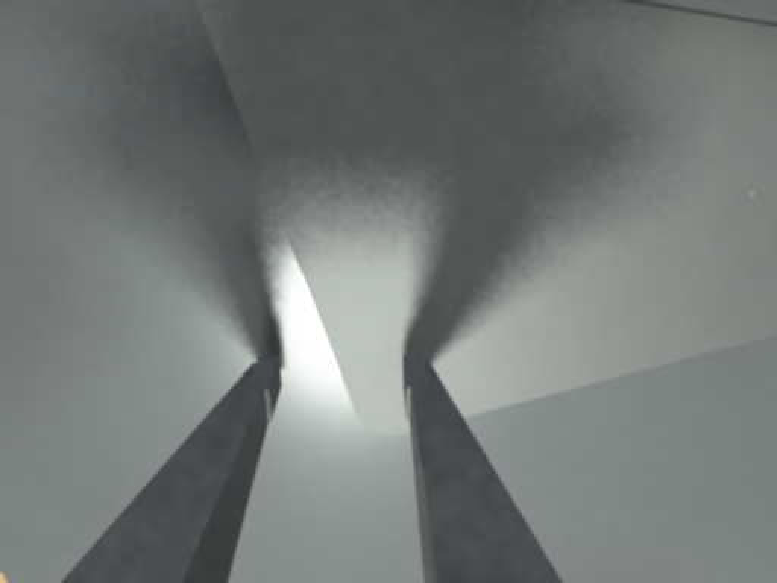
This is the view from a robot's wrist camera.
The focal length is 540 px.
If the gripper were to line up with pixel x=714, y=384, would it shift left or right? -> right
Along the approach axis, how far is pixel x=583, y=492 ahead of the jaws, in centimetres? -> 0.5
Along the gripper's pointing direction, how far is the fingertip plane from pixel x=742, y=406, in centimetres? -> 0.5
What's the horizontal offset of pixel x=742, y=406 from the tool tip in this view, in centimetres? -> 12.9 to the right
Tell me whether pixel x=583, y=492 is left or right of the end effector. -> right
